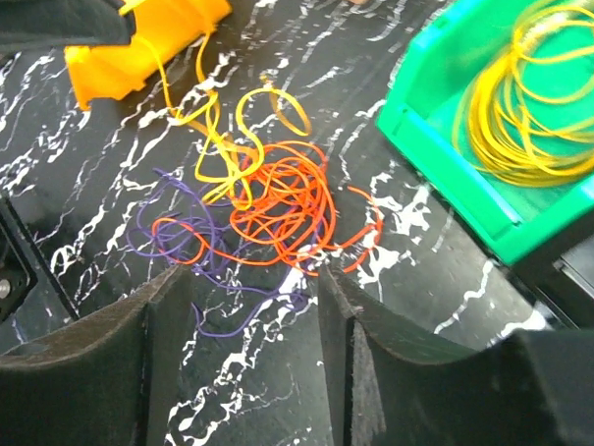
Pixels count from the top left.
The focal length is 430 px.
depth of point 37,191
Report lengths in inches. 17.8 inches
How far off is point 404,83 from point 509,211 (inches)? 3.6 inches
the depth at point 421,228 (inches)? 11.6 inches
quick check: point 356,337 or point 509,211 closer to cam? point 356,337
